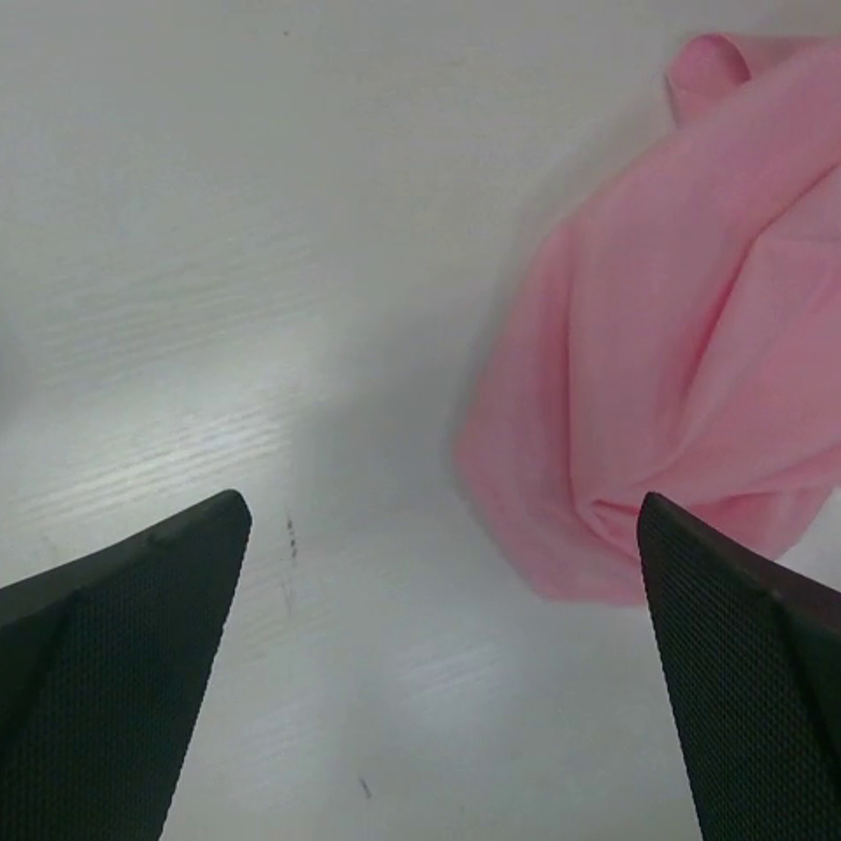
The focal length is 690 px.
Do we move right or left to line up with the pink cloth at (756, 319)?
right
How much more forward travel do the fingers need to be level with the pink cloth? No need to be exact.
18 cm
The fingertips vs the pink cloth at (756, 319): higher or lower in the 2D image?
lower
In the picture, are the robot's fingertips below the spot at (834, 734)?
no
